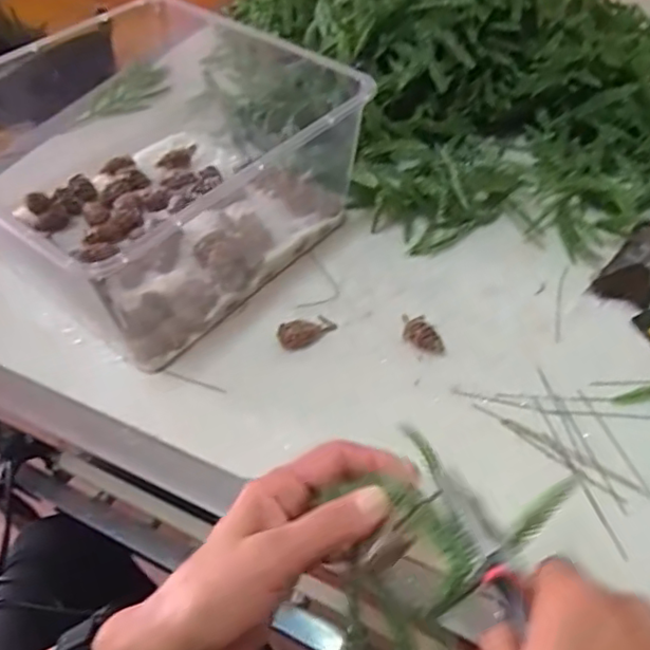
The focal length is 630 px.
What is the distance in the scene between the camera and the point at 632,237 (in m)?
0.58

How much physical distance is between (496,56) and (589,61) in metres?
0.10

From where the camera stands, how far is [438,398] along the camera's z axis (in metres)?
0.50

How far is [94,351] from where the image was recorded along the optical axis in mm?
535

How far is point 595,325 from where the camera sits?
0.54 meters

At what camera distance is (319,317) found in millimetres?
547

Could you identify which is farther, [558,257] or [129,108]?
[129,108]

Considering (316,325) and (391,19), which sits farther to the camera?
(391,19)

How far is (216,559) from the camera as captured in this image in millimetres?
286

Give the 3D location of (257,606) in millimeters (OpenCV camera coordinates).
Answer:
(-29, 120, 274)

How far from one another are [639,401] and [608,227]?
180mm

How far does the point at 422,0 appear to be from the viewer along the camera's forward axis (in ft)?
2.09

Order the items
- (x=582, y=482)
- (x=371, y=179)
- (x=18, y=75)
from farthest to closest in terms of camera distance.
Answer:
1. (x=18, y=75)
2. (x=371, y=179)
3. (x=582, y=482)

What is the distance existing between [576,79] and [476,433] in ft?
1.34

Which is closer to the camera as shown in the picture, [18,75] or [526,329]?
[526,329]

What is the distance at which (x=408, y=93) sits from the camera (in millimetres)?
641

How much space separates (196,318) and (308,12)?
1.351ft

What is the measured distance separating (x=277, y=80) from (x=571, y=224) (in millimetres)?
353

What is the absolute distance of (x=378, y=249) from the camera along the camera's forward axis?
609 mm

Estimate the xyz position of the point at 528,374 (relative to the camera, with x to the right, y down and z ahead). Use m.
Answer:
(0.165, 0.040, 0.507)

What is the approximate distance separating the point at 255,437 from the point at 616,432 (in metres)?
0.27

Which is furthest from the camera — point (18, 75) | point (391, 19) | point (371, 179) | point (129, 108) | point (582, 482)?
point (18, 75)

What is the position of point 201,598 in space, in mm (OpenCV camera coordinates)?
(-53, 117, 275)
